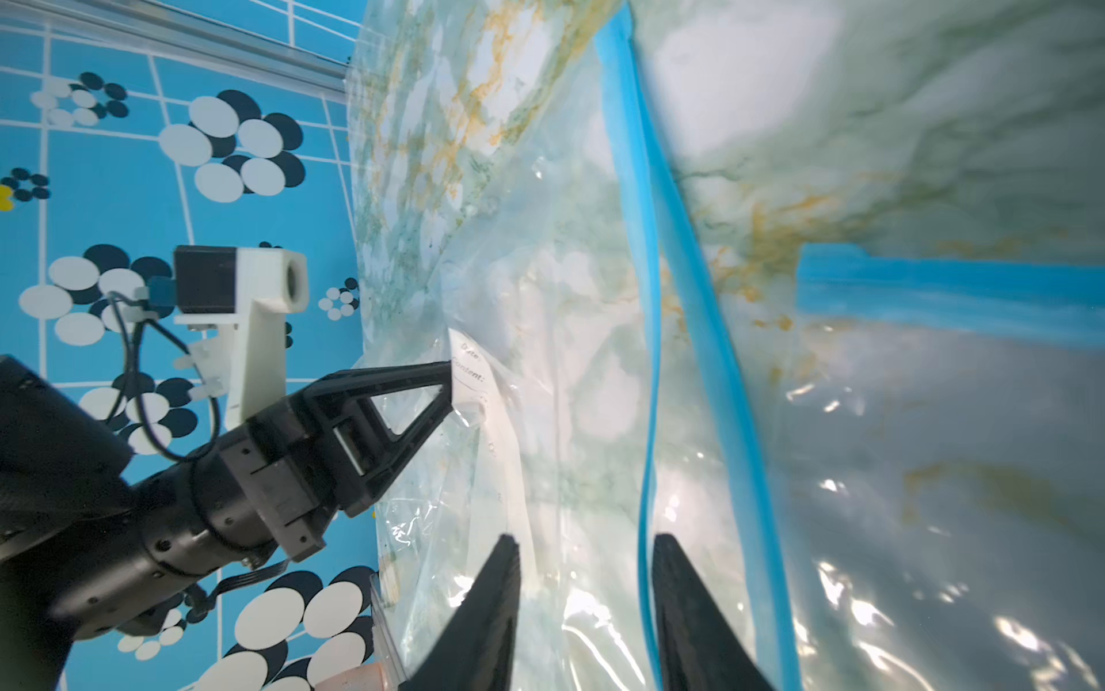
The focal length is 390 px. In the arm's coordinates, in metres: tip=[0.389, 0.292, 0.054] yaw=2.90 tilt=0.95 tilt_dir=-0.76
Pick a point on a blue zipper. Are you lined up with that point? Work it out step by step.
Blue zipper: pixel (648, 198)
Spot straight below the gripper: (682, 506)
Gap right in the picture ≈ -0.013 m
Gap up in the picture ≈ 0.091 m
Picture right, in the arm's axes = (cos(yaw), sin(yaw)) = (cos(2.90), sin(2.90)) = (-0.971, 0.239)
Picture up, in the arm's axes = (-sin(yaw), cos(yaw)) = (-0.239, -0.971)
Move = gap right · picture right + gap up · picture up = -0.013 · (-0.971, 0.239) + 0.091 · (-0.239, -0.971) = (-0.009, -0.091) m
Target = tip + move = (0.389, 0.292) + (-0.009, -0.091) = (0.380, 0.201) m
Distance to move = √((-0.009)² + (-0.091)²) = 0.091 m
Lined up (within 0.02 m)? 0.091 ≥ 0.02, so no
